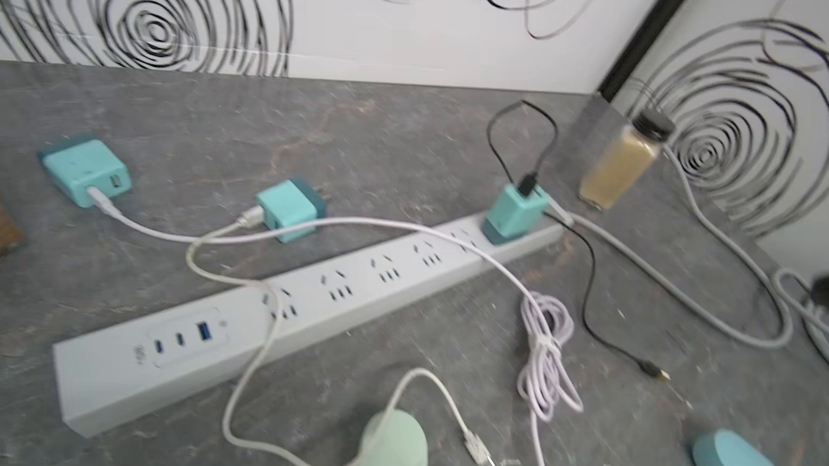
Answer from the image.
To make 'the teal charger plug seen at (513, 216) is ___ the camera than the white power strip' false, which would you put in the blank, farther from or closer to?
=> closer to
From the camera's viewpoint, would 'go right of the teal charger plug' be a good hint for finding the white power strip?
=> no
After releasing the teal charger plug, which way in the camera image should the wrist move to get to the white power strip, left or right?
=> left
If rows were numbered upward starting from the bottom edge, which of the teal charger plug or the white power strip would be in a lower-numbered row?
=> the white power strip
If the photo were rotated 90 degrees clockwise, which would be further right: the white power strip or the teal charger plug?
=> the teal charger plug
